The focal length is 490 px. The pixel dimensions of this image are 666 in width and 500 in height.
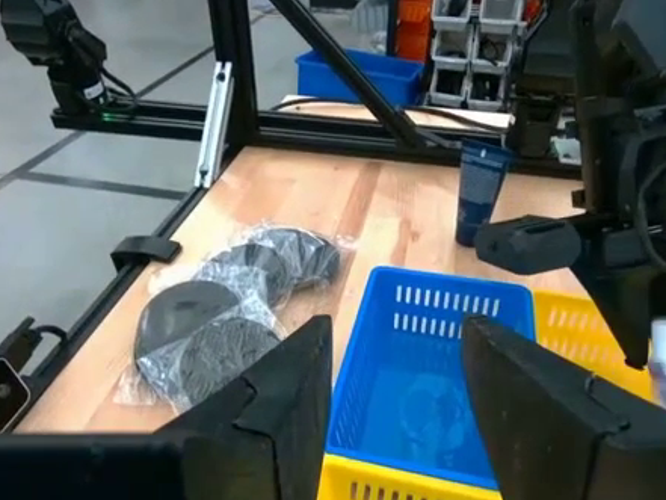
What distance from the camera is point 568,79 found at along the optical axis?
49.6cm

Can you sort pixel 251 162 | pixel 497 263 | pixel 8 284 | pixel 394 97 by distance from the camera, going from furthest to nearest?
pixel 394 97 → pixel 8 284 → pixel 251 162 → pixel 497 263

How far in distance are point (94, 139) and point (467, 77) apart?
1.849 metres

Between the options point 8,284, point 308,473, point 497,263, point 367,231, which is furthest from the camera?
point 8,284

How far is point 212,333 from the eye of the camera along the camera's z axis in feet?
1.156

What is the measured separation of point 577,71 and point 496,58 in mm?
1988

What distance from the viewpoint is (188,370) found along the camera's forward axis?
333mm

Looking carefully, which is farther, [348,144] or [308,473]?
[348,144]

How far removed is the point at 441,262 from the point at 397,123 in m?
0.206

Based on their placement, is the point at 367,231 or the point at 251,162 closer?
the point at 367,231

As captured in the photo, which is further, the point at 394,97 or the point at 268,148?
the point at 394,97

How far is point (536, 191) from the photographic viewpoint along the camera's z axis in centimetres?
54.9

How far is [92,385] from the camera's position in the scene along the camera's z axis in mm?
348

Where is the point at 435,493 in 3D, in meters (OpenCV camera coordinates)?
(0.049, 0.116, 0.231)

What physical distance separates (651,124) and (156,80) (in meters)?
3.333

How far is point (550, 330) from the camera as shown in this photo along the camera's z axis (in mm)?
342

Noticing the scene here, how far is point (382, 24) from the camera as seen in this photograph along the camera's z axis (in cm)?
254.9

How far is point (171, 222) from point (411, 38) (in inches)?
87.69

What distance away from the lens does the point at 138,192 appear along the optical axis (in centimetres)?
210.2

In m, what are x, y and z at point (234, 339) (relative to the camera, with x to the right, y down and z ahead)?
(-0.069, 0.063, 0.350)

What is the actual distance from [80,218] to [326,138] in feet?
5.416

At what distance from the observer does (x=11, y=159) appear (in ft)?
7.705

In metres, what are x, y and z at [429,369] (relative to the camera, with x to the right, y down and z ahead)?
(0.071, 0.087, 0.355)
